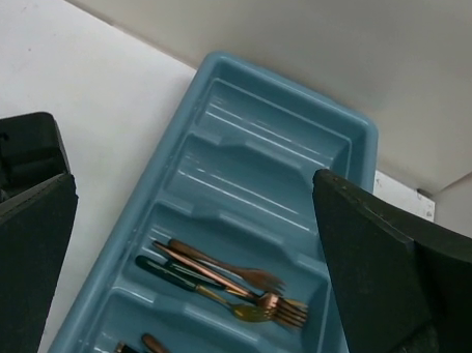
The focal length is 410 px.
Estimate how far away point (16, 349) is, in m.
0.102
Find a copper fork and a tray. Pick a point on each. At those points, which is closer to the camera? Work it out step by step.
Copper fork: at (258, 277), depth ≈ 53.0 cm
Tray: at (223, 187), depth ≈ 59.4 cm
Compare the depths: 53.0 < 59.4
Closer to the camera: copper fork
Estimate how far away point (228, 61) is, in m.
0.638
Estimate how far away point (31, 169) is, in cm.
32.2
